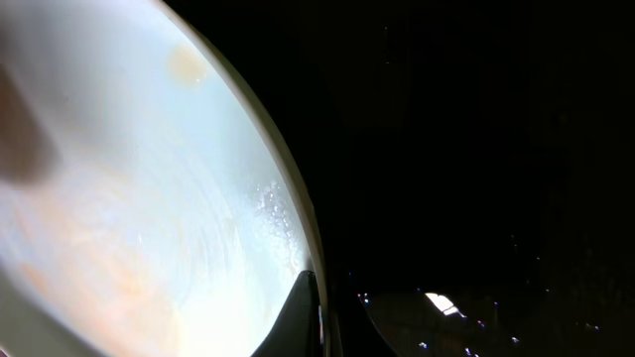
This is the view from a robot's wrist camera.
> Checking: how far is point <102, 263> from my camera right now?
Its depth is about 14.1 centimetres.
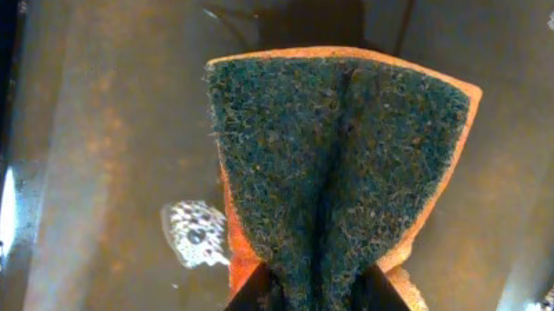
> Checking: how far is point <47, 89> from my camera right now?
Its depth is about 13.2 centimetres.
